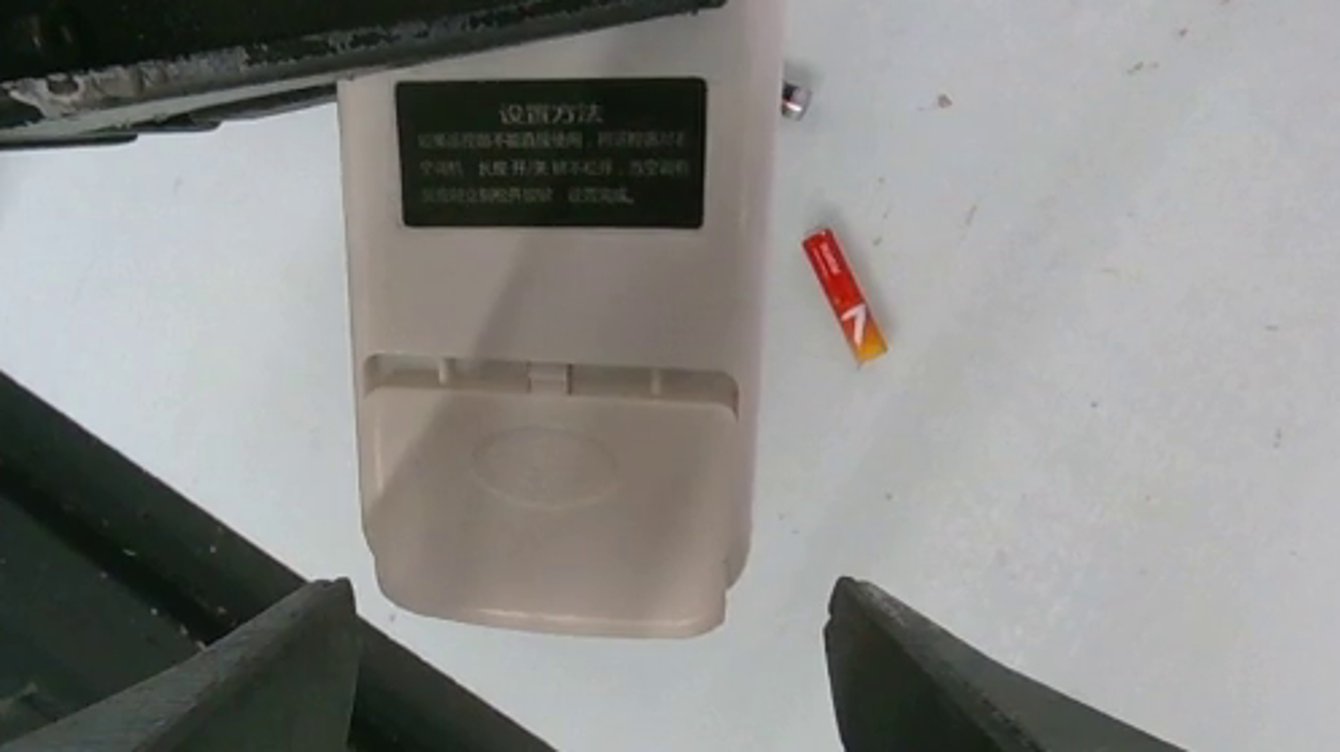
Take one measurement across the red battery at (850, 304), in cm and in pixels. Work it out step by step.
Real size ≈ 4.3 cm
Endpoints: (815, 232), (875, 356)
Size in the image = √((875 − 815)² + (356 − 232)²) = 138 px
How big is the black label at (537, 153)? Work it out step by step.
Real size ≈ 3.7 cm
Endpoints: (403, 153), (705, 153)
Size in the image = 705 − 403 = 302 px
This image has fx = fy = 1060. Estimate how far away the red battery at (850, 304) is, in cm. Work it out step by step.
Depth = focal length × real size ÷ size in the image = 1060 × 4.3 ÷ 138 = 33.0 cm
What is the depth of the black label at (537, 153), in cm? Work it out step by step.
Depth = focal length × real size ÷ size in the image = 1060 × 3.7 ÷ 302 = 13.0 cm
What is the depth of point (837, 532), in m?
0.341
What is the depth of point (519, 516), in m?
0.144
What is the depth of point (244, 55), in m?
0.114
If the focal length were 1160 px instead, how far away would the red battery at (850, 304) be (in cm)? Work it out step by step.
Depth = focal length × real size ÷ size in the image = 1160 × 4.3 ÷ 138 = 36.1 cm
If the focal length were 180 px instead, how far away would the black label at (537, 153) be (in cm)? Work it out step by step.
Depth = focal length × real size ÷ size in the image = 180 × 3.7 ÷ 302 = 2.2 cm
